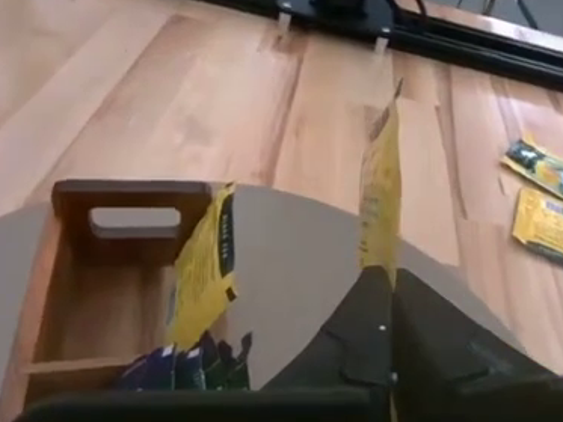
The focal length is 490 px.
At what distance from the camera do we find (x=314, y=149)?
383mm

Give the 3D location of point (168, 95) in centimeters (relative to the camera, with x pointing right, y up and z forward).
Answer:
(-8.9, 9.2, 40.3)

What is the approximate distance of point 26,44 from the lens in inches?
16.66

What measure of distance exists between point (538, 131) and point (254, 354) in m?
0.376

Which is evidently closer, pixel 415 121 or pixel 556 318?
pixel 556 318

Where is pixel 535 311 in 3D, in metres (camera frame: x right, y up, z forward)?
(0.164, -0.065, 0.300)

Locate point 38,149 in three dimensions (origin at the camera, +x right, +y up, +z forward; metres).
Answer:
(-0.156, 0.040, 0.337)

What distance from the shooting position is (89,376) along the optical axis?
0.193 m

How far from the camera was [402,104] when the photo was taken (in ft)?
1.489

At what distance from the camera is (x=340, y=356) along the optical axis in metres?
0.065

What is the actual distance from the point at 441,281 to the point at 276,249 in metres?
0.106

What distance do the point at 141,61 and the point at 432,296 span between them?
403mm

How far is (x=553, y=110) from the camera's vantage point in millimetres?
499

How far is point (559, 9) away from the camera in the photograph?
3420mm

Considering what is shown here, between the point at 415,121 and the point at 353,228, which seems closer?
the point at 353,228

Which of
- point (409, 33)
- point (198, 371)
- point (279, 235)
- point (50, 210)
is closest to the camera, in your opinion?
point (198, 371)

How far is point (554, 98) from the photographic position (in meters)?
0.521

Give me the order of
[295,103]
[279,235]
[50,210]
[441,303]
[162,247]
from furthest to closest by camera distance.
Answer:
1. [295,103]
2. [279,235]
3. [162,247]
4. [50,210]
5. [441,303]

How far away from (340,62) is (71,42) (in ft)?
0.796

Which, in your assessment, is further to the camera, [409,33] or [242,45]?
[409,33]

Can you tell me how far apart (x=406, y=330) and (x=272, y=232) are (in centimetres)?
23.5

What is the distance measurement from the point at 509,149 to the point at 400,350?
1.301 ft

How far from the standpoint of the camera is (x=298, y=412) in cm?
3.5
